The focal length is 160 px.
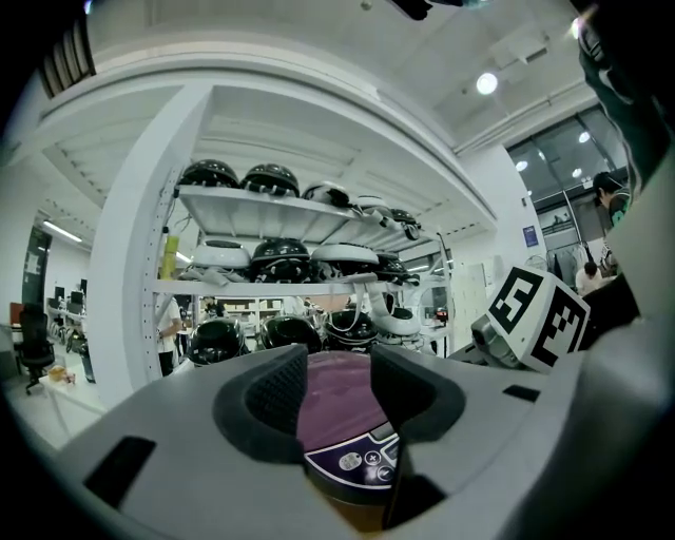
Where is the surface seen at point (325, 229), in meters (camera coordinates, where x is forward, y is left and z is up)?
(1.130, 0.099, 0.273)

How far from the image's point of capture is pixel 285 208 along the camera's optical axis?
782 mm

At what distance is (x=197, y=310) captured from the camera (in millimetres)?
874

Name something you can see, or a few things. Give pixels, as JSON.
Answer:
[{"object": "cooker", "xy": [340, 417]}]

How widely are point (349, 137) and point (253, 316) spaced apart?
5352 millimetres

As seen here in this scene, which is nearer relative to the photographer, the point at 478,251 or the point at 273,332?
the point at 273,332

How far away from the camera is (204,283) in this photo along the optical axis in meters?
0.498

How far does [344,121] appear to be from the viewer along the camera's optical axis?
975 mm

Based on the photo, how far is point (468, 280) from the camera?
333.9 cm

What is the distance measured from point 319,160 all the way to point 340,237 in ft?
3.548

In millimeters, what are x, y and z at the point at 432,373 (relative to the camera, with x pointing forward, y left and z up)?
(62, -45, -52)

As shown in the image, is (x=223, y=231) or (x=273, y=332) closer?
(x=273, y=332)

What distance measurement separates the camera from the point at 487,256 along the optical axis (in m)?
3.113

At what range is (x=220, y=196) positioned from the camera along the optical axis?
0.580 m

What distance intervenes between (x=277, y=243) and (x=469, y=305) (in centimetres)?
437.4

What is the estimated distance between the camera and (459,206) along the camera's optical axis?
86.32 inches

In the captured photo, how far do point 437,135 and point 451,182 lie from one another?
2.907 metres
